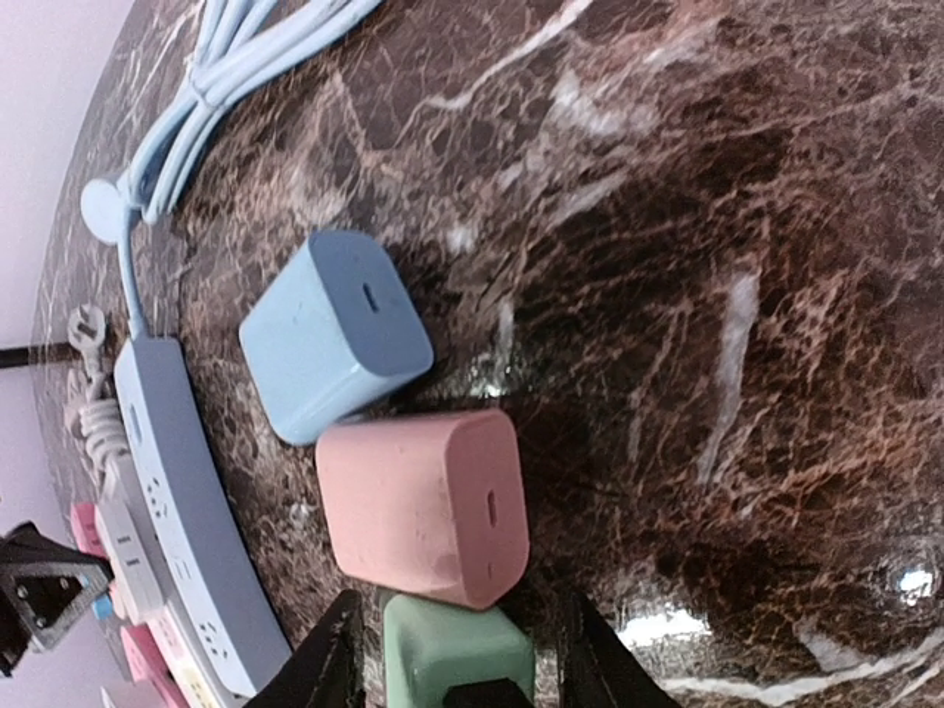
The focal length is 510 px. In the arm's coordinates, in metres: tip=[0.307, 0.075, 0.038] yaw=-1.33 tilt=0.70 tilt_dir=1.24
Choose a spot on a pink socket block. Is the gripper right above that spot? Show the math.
Pink socket block: at (421, 493)
Going straight down, the gripper lands at: (469, 604)
Gap right in the image ≈ -0.011 m
Gap up in the image ≈ 0.024 m
Image right, in the arm's axes = (cos(yaw), sin(yaw)) = (cos(-1.33), sin(-1.33)) = (0.238, -0.971)
Image up, in the arm's axes = (-sin(yaw), cos(yaw)) = (0.971, 0.238)
Move = gap right × image right + gap up × image up = -0.011 × (0.238, -0.971) + 0.024 × (0.971, 0.238) = (0.021, 0.016) m
Target = tip + move = (0.307, 0.075) + (0.021, 0.016) = (0.328, 0.091) m
Length of the move = √(0.021² + 0.016²) = 0.026 m
Lined up (within 0.02 m)? 0.026 ≥ 0.02, so no
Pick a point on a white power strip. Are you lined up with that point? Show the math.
White power strip: at (227, 605)
Going straight down, the gripper lands at: (469, 604)
Gap right in the image ≈ -0.128 m
Gap up in the image ≈ -0.060 m
Image right, in the arm's axes = (cos(yaw), sin(yaw)) = (cos(-1.33), sin(-1.33)) = (0.238, -0.971)
Image up, in the arm's axes = (-sin(yaw), cos(yaw)) = (0.971, 0.238)
Move = gap right × image right + gap up × image up = -0.128 × (0.238, -0.971) + (-0.060) × (0.971, 0.238) = (-0.089, 0.110) m
Target = tip + move = (0.307, 0.075) + (-0.089, 0.110) = (0.218, 0.185) m
Length of the move = √((-0.089)² + 0.110²) = 0.141 m
Lined up (within 0.02 m)? 0.141 ≥ 0.02, so no
